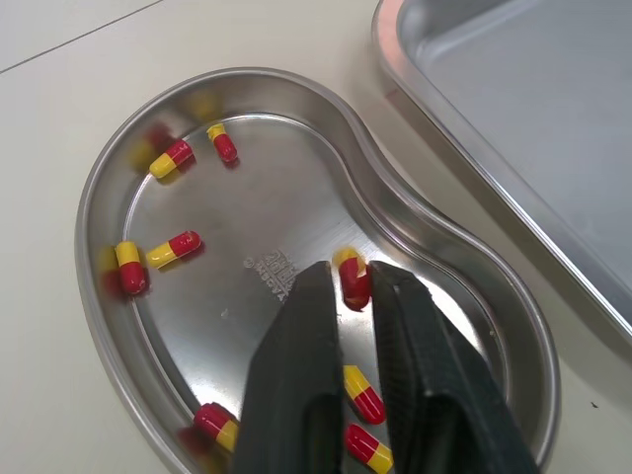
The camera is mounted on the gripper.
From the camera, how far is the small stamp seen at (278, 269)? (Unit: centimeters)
about 15.6 centimeters
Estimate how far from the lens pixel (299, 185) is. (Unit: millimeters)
about 170 millimeters
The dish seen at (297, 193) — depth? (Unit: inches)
about 6.7 inches
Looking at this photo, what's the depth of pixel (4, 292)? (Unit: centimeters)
about 15.9 centimeters
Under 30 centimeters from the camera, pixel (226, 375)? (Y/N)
Y
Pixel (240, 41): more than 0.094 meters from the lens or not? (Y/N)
Y
